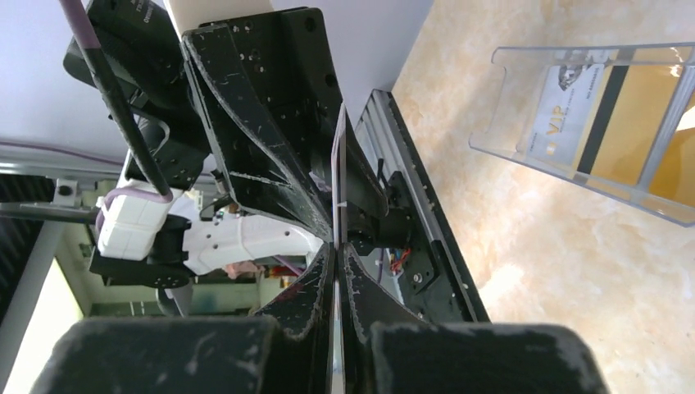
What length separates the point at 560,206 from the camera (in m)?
0.32

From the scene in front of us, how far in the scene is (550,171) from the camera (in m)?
0.33

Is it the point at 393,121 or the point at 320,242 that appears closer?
the point at 320,242

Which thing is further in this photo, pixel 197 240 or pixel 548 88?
pixel 197 240

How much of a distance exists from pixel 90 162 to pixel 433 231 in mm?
694

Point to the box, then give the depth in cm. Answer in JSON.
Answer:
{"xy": [607, 131], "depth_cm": 28.0}

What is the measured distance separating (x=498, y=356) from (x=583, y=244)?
0.33 m

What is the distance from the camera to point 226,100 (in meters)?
0.17

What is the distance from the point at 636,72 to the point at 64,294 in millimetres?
5057

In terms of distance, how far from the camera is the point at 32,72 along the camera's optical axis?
0.57 m

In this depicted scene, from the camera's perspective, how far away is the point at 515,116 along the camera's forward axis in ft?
1.25

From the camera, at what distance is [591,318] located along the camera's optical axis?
0.957ft

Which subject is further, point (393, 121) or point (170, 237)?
point (393, 121)

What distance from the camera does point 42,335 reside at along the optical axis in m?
3.44

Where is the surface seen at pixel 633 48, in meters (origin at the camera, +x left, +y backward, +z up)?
(-0.223, -0.272, 0.118)

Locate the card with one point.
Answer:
(338, 165)

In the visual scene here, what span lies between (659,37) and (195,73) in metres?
0.32

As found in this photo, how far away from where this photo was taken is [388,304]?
3.28 inches

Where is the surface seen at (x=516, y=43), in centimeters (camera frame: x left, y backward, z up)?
(-18.4, -38.3, 16.9)
